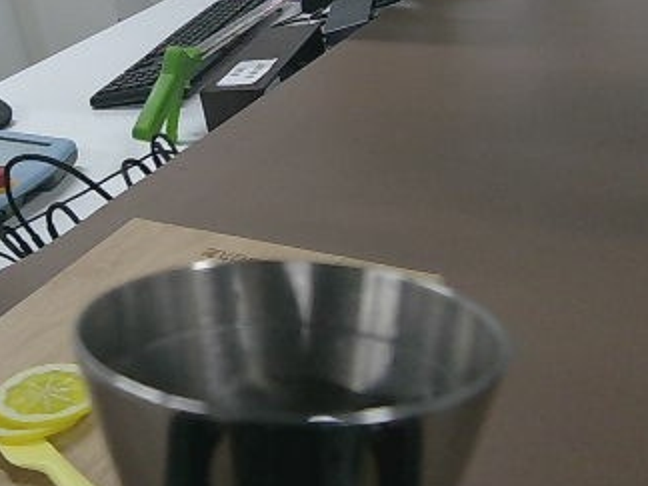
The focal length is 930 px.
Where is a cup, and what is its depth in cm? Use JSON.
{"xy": [261, 373], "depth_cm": 17.4}
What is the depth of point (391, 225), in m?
0.624
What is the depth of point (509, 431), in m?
0.426
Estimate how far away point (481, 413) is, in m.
0.138
